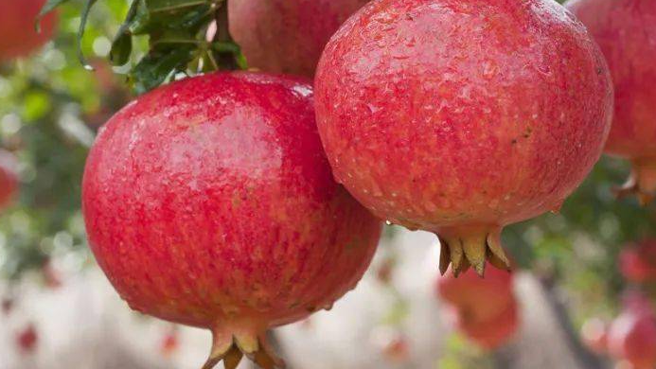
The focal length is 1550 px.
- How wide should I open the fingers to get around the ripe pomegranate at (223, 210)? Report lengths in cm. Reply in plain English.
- The estimated width of the ripe pomegranate at (223, 210) is 9.1 cm.
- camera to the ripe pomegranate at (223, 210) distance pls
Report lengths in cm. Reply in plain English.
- From where the picture was taken, the ripe pomegranate at (223, 210) is about 49.2 cm away.
